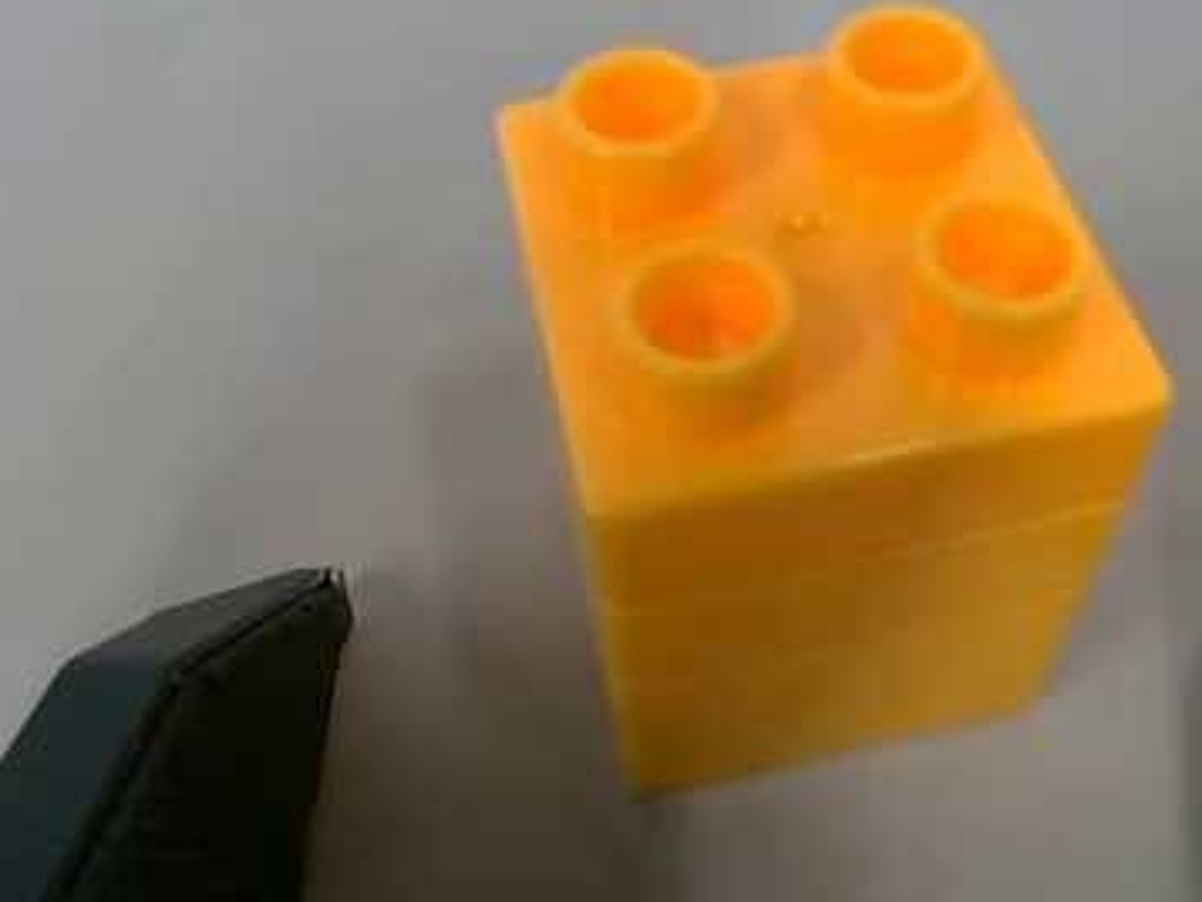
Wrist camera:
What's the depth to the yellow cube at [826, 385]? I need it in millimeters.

About 74 mm.

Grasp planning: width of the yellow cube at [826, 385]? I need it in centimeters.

It's about 3.3 cm across.

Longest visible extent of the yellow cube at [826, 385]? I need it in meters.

I'd say 0.048 m.

